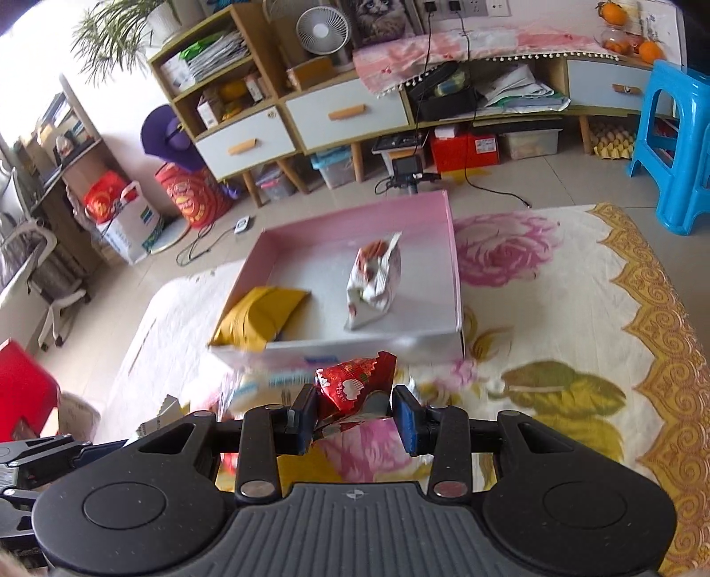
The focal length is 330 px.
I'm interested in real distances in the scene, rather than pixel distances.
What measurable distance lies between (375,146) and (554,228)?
870mm

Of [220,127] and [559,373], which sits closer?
[559,373]

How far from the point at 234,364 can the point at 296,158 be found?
1050mm

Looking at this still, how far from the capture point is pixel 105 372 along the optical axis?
1057 mm

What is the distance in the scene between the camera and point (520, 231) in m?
0.344

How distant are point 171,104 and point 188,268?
0.678 metres

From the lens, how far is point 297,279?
40.9 cm

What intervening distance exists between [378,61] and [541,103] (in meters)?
0.524

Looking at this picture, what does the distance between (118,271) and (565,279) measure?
2.098 m

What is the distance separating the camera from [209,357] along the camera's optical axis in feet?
1.263

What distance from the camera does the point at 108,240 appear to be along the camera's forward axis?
1.390 meters

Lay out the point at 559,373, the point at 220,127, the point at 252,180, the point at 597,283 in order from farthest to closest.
the point at 252,180
the point at 220,127
the point at 597,283
the point at 559,373

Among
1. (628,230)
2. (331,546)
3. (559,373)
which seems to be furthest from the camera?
(628,230)

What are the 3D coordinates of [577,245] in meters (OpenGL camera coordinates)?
(0.247, 0.077, -0.304)

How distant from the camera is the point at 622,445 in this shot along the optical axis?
6.94 inches

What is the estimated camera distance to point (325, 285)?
1.267ft

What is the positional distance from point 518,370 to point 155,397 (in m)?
0.431

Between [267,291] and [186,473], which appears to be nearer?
[186,473]

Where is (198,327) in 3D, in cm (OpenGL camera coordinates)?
(-22.4, -1.9, -42.8)

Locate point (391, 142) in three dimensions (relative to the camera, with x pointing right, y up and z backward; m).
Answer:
(0.117, 0.582, -1.010)

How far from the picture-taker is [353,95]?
0.869 meters

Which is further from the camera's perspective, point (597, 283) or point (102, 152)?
point (102, 152)

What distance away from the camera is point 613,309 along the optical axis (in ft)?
0.805
